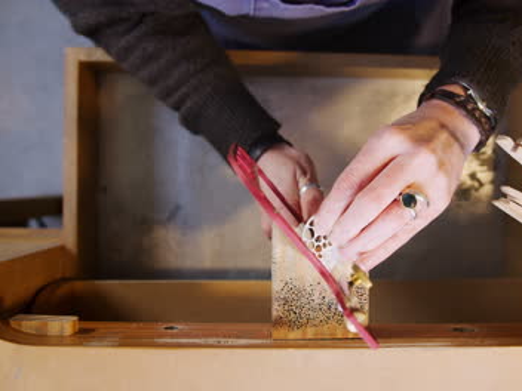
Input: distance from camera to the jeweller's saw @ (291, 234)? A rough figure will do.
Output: Depth: 56 cm.
